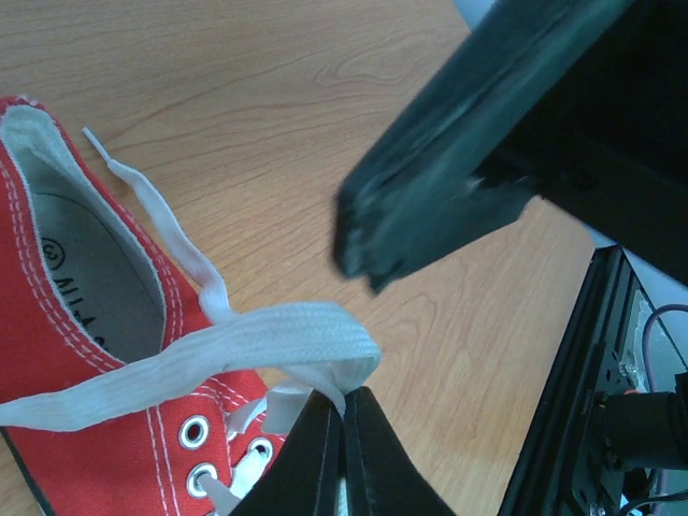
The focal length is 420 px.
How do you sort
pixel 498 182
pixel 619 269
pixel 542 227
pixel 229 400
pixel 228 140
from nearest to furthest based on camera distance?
pixel 498 182, pixel 229 400, pixel 228 140, pixel 542 227, pixel 619 269

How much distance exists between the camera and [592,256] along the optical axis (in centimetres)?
55.9

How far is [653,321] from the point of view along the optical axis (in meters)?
0.588

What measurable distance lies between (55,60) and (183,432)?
7.09 inches

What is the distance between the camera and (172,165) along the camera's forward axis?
0.214 meters

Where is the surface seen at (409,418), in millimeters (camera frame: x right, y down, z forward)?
(43, 99, 261)

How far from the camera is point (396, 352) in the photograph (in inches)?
10.67

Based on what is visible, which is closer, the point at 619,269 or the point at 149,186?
the point at 149,186

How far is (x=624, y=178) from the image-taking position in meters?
0.092

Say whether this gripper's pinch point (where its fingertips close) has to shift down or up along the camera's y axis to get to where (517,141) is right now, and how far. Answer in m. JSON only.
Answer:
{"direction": "up", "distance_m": 0.061}

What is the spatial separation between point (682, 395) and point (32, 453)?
44.2 centimetres

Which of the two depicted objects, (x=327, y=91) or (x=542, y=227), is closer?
(x=327, y=91)

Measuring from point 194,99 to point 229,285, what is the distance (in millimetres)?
108

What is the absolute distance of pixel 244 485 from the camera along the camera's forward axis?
14.5 cm

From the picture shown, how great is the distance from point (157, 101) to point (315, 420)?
205mm

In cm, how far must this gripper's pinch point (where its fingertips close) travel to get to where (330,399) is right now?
1.3

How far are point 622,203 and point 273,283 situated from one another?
6.70 inches

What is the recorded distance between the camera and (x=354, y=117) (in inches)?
12.59

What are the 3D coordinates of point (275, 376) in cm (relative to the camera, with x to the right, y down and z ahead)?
(-3.2, 5.8, 21.1)

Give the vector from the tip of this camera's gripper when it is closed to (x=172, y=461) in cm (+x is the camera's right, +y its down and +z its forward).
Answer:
(-5.1, 2.6, 3.0)

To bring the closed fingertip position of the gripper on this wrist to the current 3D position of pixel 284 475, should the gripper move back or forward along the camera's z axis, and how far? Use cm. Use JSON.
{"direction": "back", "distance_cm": 3.7}

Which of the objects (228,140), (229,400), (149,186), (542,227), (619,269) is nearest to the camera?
(229,400)

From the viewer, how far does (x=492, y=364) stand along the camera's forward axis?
33.4 centimetres

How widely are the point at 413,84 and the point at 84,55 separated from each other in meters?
0.278

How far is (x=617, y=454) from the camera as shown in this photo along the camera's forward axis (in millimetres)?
369

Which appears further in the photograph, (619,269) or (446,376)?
(619,269)

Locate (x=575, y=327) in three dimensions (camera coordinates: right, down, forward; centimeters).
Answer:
(25.4, 7.2, 45.0)
